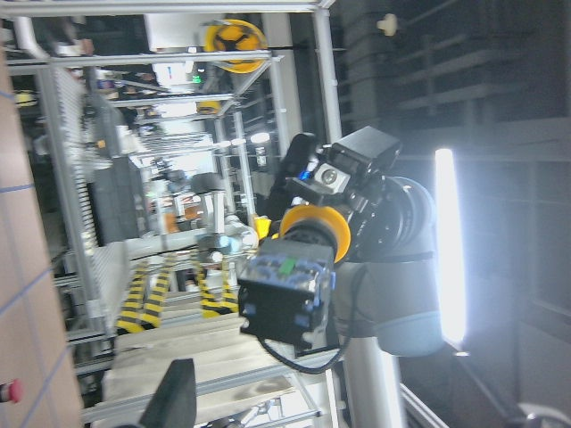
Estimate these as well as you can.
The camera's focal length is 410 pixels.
From the camera, how far is the button at (288, 283)?
0.234 m.
